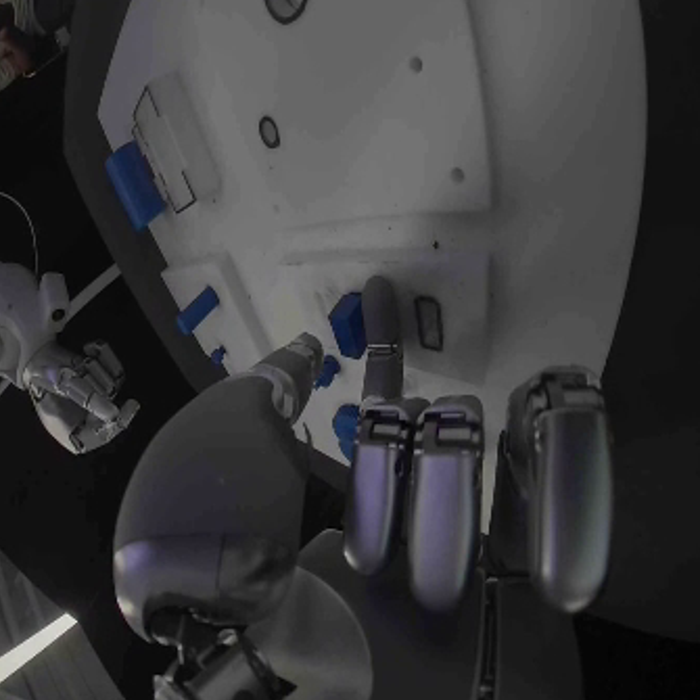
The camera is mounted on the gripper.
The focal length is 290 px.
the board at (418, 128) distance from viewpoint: 3.2 in
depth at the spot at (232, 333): 10.1 in
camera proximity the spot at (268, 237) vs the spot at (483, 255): The spot at (483, 255)
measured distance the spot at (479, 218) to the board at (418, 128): 1.3 in
